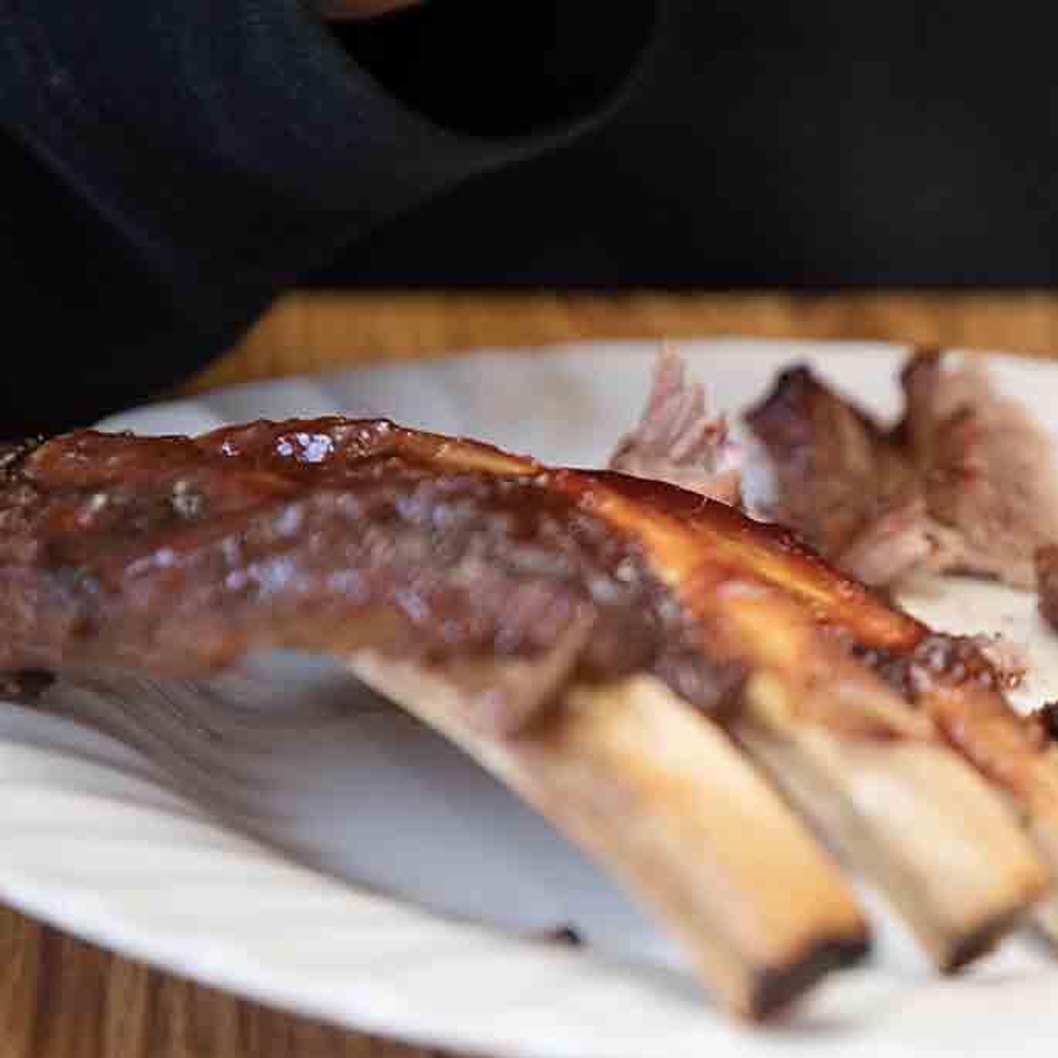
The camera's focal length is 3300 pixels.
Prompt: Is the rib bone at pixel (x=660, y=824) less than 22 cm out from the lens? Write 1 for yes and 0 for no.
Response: 0

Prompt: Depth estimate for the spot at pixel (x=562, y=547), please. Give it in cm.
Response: 30.8 cm.

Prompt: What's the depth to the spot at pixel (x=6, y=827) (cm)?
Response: 30.3 cm from the camera.

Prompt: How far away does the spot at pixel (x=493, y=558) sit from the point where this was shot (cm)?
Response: The spot at pixel (x=493, y=558) sits about 30.4 cm away.

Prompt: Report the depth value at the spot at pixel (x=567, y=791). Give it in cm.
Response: The spot at pixel (x=567, y=791) sits about 29.1 cm away.

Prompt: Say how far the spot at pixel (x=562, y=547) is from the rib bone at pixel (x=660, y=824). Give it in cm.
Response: I get 3.5 cm.

